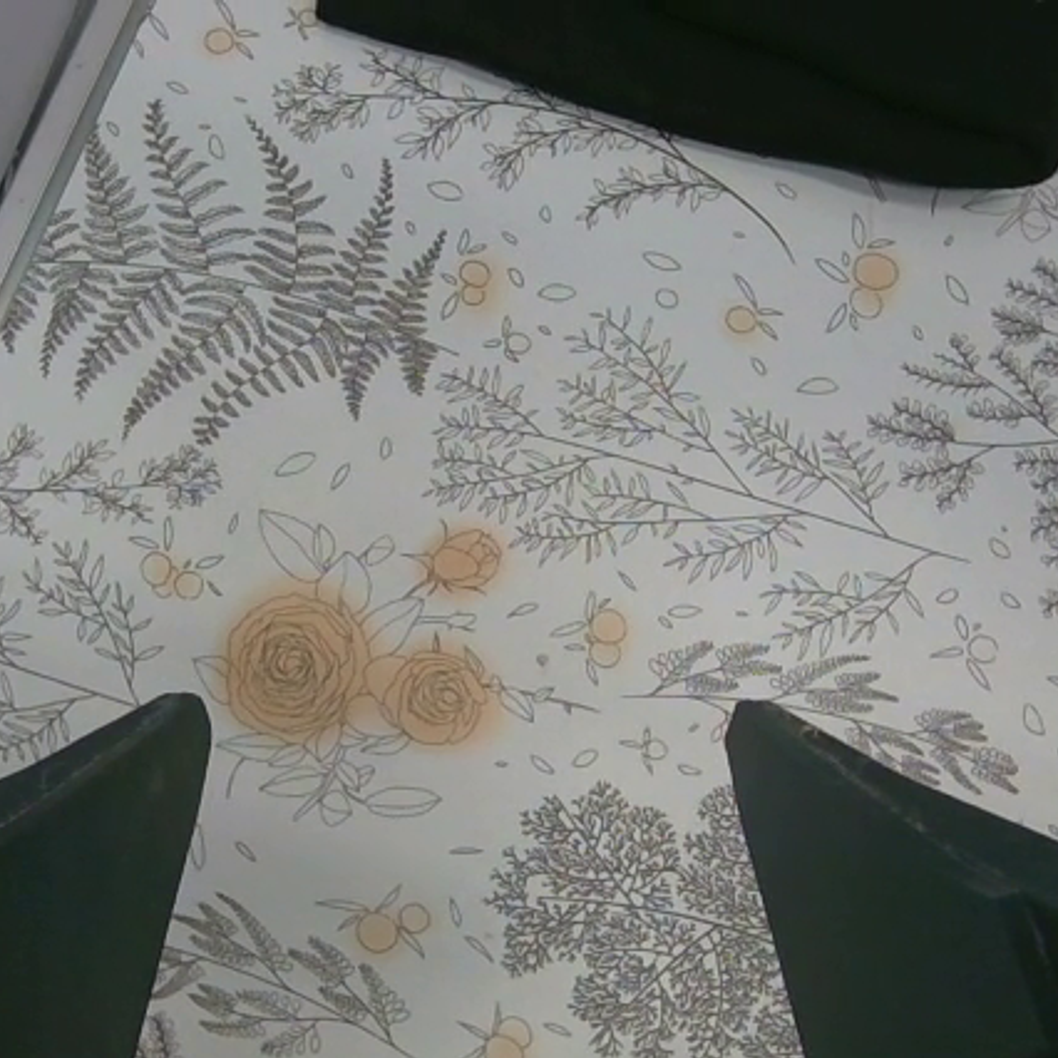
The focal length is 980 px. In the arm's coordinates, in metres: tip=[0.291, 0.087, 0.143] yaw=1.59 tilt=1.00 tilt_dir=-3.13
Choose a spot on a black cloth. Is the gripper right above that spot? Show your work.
Black cloth: at (944, 93)
Going straight down, the gripper lands at: (463, 722)
Error right in the picture ≈ 0.130 m
Error up in the picture ≈ 0.174 m
Picture right, in the arm's axes = (cos(yaw), sin(yaw)) = (cos(1.59), sin(1.59)) = (-0.019, 1.000)
Picture up, in the arm's axes = (-sin(yaw), cos(yaw)) = (-1.000, -0.019)
Move = error right × picture right + error up × picture up = 0.130 × (-0.019, 1.000) + 0.174 × (-1.000, -0.019) = (-0.176, 0.127) m
New position = tip + move = (0.291, 0.087) + (-0.176, 0.127) = (0.115, 0.214) m
Length of the move = √((-0.176)² + 0.127²) = 0.217 m
Lined up (within 0.02 m)? 0.217 ≥ 0.02, so no
